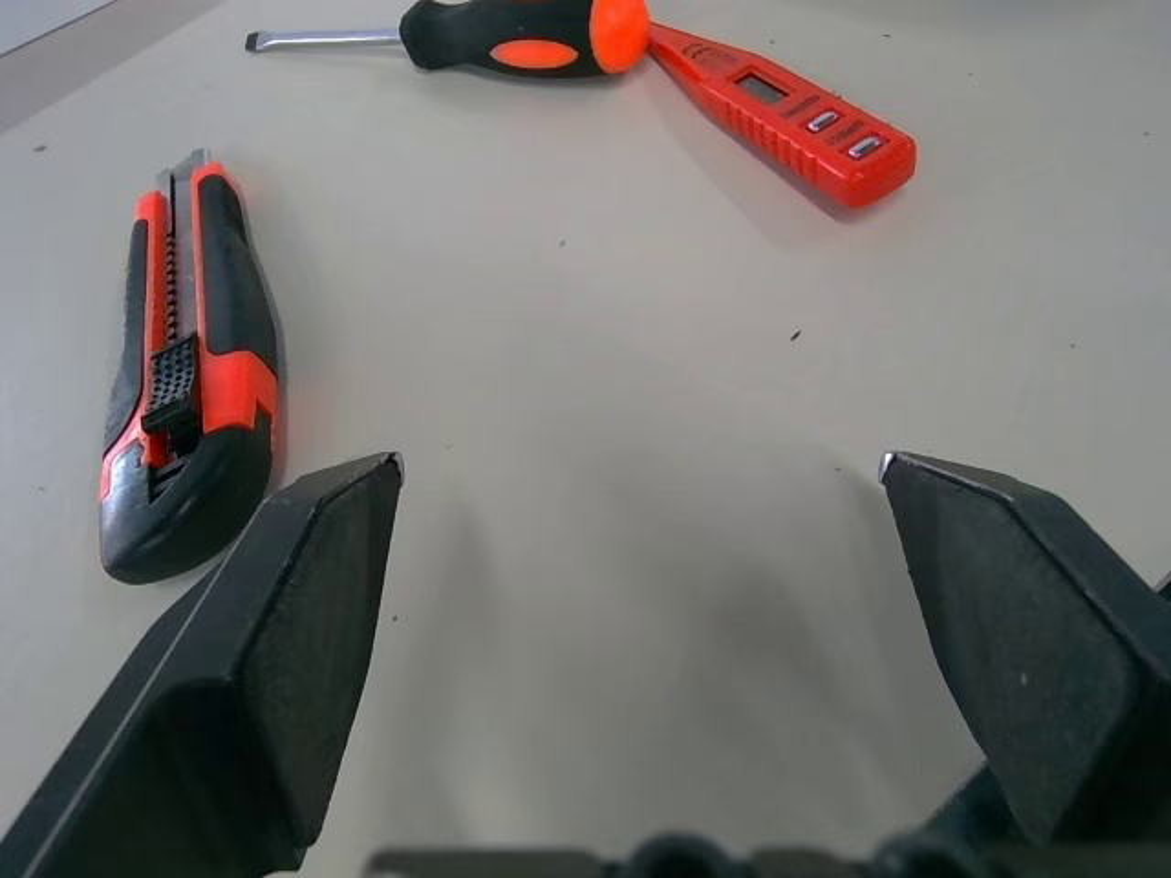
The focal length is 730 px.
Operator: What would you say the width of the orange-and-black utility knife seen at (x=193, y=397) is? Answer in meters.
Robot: 0.033 meters
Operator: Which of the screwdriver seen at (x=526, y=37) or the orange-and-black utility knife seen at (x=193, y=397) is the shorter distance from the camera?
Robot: That would be the orange-and-black utility knife.
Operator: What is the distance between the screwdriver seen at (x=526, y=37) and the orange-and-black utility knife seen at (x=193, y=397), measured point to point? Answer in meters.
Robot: About 0.134 meters, straight-line.
